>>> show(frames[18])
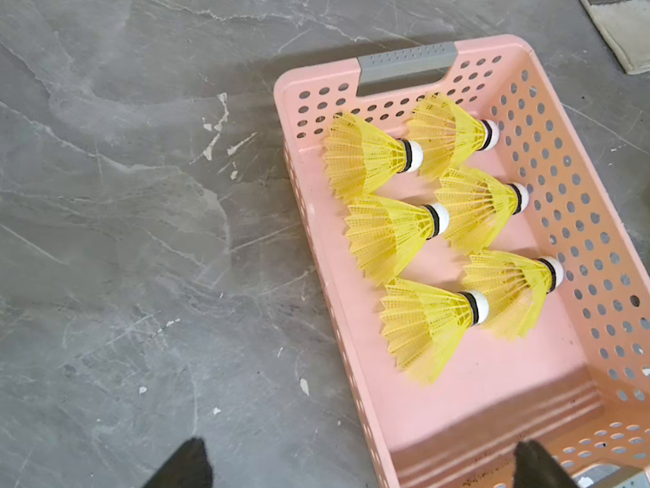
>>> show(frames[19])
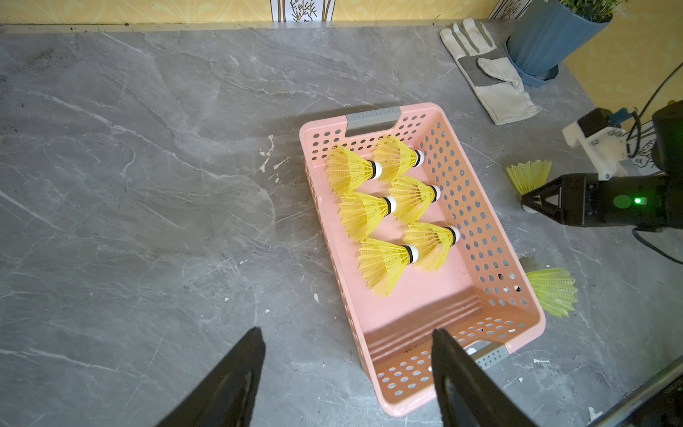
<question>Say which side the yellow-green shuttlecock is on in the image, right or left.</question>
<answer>right</answer>
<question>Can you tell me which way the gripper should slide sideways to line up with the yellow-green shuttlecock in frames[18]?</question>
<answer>right</answer>
